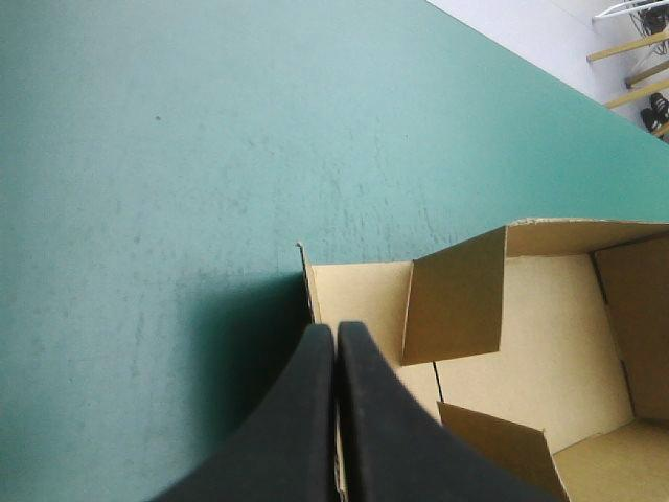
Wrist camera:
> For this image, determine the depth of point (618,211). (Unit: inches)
27 in.
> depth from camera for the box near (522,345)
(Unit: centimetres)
45 cm.
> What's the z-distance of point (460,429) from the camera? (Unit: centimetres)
32 cm.
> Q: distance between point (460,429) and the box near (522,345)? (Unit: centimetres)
16 cm.
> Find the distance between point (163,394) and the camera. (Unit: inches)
11 in.
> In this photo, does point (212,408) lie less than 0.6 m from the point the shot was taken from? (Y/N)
Y.
